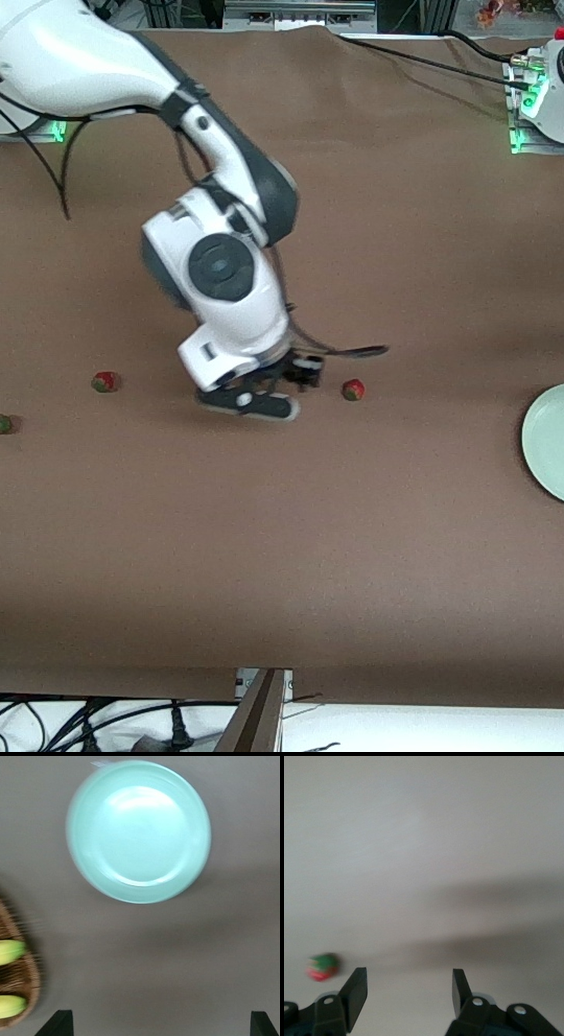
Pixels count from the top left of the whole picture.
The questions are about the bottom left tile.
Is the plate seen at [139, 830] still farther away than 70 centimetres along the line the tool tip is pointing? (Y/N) N
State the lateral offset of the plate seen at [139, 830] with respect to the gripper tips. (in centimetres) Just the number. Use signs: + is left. 5.2
